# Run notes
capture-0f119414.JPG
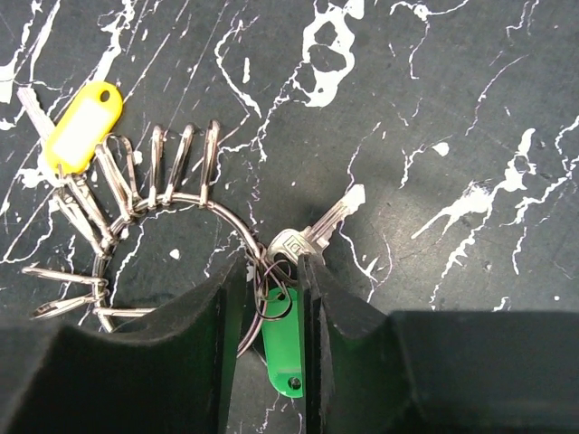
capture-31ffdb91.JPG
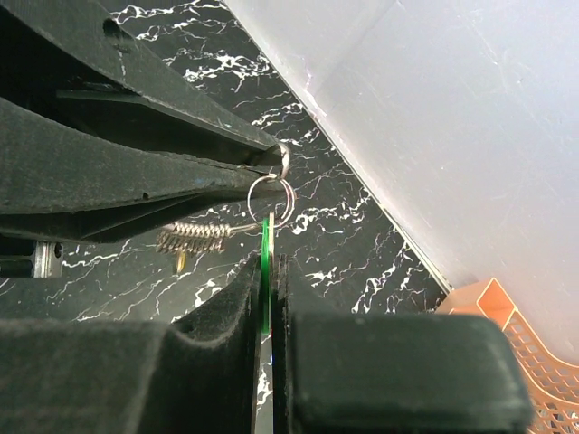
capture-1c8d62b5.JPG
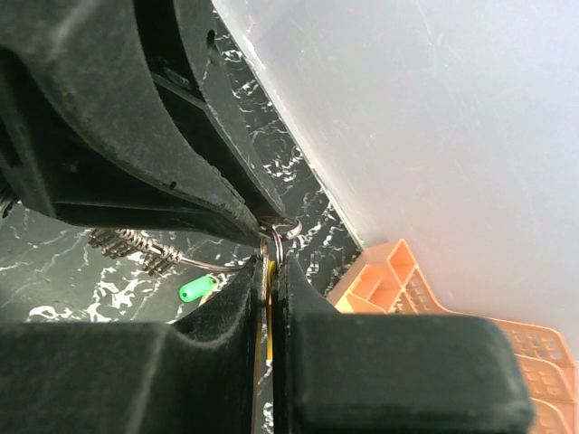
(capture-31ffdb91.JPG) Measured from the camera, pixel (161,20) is 60.8 cm away.
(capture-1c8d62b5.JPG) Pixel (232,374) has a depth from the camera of 5.8 cm.
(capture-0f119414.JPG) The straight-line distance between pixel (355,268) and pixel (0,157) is 18.1 cm.
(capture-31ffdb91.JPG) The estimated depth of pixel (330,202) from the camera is 62.2 cm.
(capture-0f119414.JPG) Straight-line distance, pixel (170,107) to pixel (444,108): 12.0 cm.
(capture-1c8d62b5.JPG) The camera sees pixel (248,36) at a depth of 66.6 cm.
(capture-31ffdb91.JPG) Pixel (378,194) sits 68.6 cm from the camera.
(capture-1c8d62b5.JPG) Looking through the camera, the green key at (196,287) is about 46.9 cm away.
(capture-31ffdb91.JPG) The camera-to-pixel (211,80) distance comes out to 60.6 cm.
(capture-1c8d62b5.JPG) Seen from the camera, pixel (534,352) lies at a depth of 63.7 cm.
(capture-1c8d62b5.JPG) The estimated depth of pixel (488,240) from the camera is 63.1 cm.
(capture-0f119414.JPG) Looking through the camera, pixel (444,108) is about 14.7 cm away.
